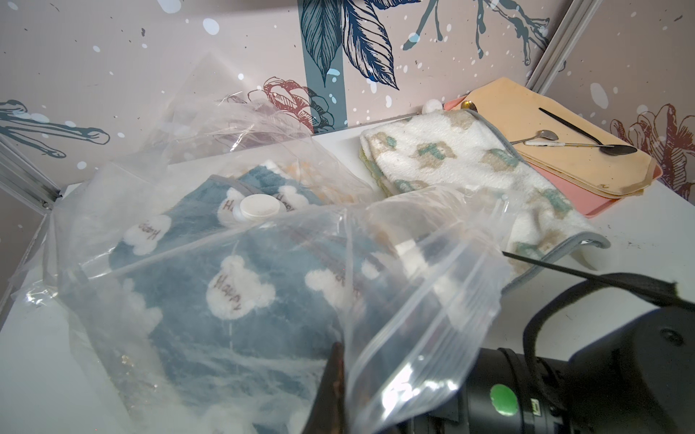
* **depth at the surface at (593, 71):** 59 centimeters
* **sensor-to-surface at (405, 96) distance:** 63 centimeters
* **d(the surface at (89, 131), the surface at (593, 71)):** 111 centimeters
